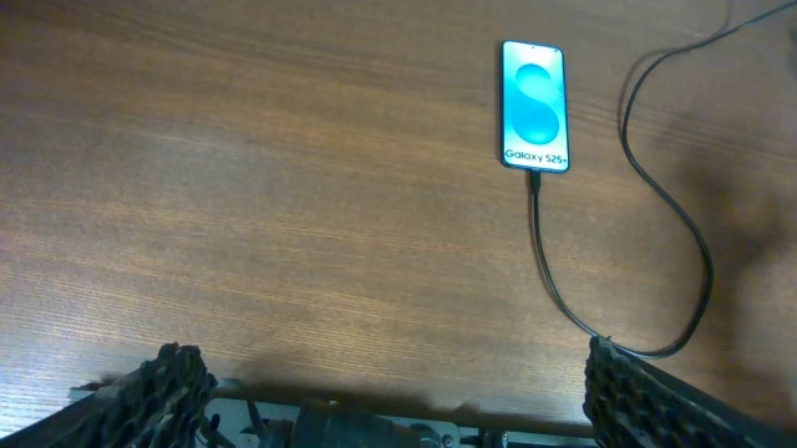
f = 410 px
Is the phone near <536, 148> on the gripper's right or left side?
Hmm, right.
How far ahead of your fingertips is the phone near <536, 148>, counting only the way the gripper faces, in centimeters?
35.4 centimeters more.
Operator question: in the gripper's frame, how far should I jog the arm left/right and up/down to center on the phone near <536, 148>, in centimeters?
Shift 14.6 centimeters right and 4.5 centimeters down.
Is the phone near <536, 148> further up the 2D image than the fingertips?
Yes.
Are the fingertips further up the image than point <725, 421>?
Yes.
